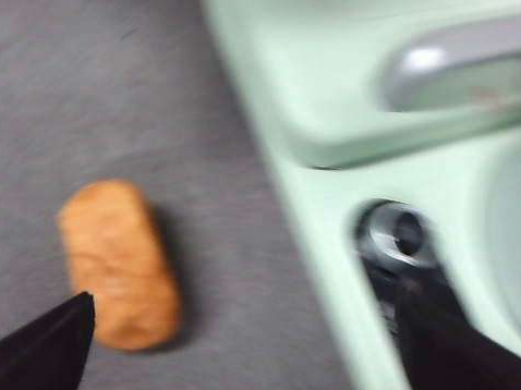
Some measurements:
The estimated length of the potato @ column 118, row 261 is 3.8 in.
The width across the potato @ column 118, row 261 works out to 2.0 in.
